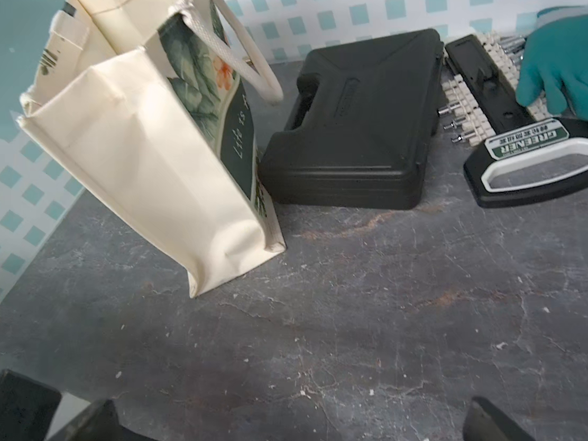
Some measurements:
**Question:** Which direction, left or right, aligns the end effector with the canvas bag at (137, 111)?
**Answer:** Left

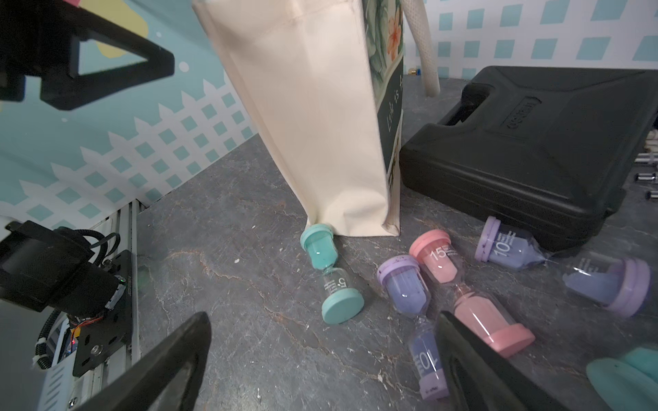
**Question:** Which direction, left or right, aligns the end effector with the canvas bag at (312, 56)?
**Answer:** Left

